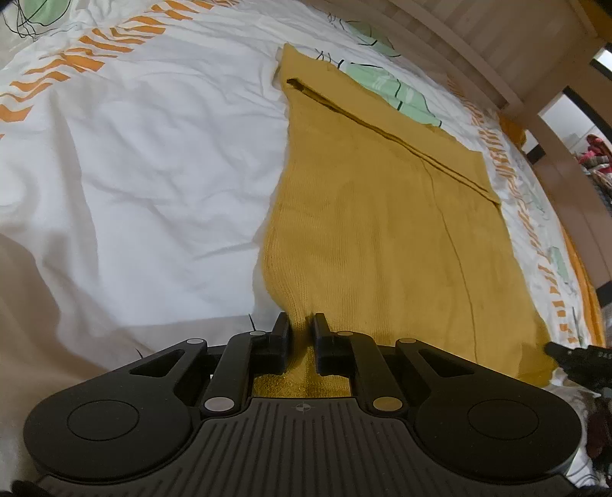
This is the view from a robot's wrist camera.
Operator: Tell me: pixel 440,274 or the bed cover at pixel 153,172, which is nearer the camera? If it isn't there, say NOT_FOUND.
Robot: Going with the bed cover at pixel 153,172.
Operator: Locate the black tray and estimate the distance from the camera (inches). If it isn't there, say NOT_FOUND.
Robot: NOT_FOUND
Operator: How far off is pixel 274,107 from pixel 323,83? (in inches)
Robot: About 4.8 inches apart.
Operator: Camera-to-mustard-yellow knit garment at pixel 383,229 range? (in inches)
If it isn't there, say NOT_FOUND.
Robot: Close to 8.5 inches.
